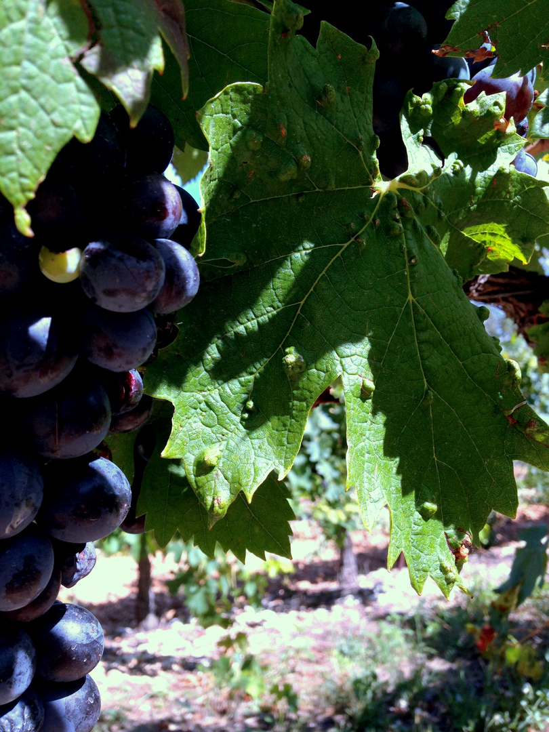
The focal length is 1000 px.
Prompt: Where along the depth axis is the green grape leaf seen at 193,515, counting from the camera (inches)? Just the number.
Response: 10.5

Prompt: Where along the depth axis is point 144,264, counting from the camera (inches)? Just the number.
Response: 7.7

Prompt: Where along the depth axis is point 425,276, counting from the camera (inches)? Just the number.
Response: 10.1

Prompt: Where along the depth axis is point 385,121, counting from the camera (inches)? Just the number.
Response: 10.7

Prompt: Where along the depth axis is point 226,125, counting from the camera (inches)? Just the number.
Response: 8.9

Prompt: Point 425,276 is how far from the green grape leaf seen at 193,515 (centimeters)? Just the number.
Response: 8.8

